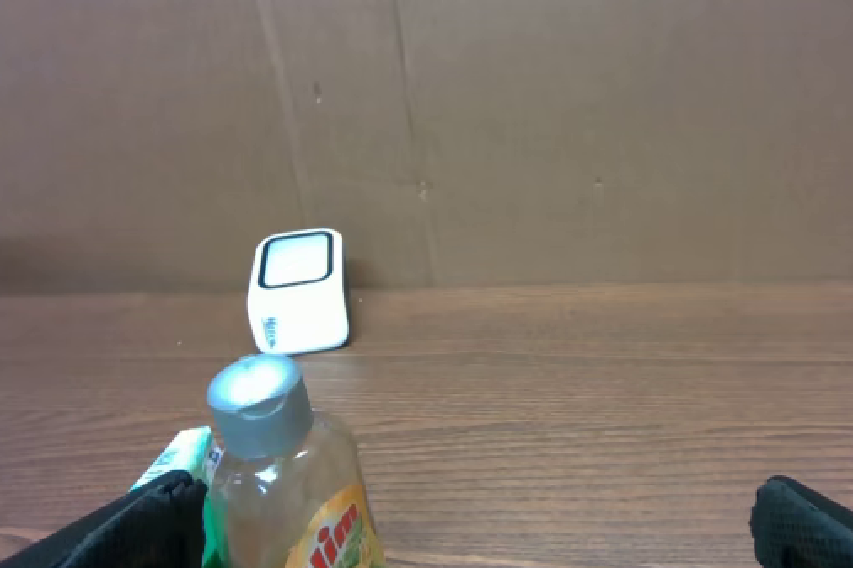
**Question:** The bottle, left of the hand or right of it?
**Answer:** left

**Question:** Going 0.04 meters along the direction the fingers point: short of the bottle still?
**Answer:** yes

